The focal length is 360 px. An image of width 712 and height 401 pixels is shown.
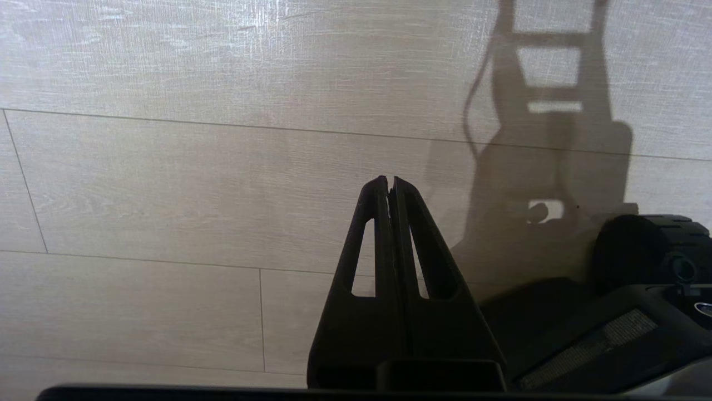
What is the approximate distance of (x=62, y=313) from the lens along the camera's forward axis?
0.546 meters

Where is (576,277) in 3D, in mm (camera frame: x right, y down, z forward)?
(306, 103, 501)

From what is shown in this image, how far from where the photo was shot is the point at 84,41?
0.395m

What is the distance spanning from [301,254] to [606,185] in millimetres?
401

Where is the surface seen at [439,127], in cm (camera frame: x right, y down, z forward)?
(9.6, -9.0, 42.6)

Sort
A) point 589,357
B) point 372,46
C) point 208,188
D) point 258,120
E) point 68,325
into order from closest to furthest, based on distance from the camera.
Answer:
point 589,357 → point 372,46 → point 258,120 → point 208,188 → point 68,325

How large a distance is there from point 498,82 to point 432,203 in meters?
0.160

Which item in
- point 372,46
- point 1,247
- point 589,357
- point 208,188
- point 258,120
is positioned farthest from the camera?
point 1,247

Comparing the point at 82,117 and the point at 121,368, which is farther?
the point at 121,368

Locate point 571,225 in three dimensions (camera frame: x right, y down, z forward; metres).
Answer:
(0.281, 0.029, 0.473)

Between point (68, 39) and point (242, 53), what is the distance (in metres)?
0.193

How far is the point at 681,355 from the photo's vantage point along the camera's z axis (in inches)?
9.63

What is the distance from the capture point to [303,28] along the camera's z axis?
387 mm

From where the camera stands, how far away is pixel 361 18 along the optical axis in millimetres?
383

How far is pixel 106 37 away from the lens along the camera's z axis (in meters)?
0.393

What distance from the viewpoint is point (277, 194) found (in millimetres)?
460

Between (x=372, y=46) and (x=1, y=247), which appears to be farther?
(x=1, y=247)

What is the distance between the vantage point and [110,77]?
40.9cm

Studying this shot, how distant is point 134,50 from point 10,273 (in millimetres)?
394

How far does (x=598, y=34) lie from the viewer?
1.265 feet

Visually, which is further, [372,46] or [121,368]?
[121,368]

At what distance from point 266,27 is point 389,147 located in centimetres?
18.9

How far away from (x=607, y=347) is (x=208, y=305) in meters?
0.485
